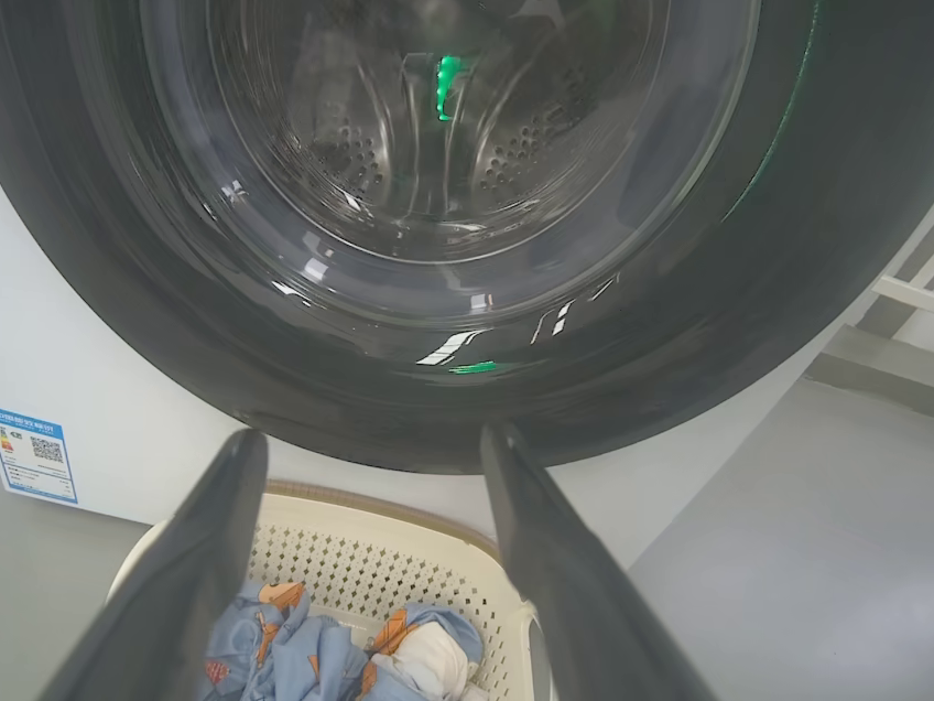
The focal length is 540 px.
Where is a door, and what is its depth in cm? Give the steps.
Position in the image: (17, 178)
Endpoints: (21, 216), (921, 216)
Span in pixels = 921 - 21 = 900 px
Actual span ≈ 46.1 cm
Distance from the camera = focal length · actual span / span in pixels = 540 · 46.1 / 900 = 27.7 cm
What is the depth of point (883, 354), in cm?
131.7
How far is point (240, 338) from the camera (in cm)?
34.2
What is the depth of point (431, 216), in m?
0.360
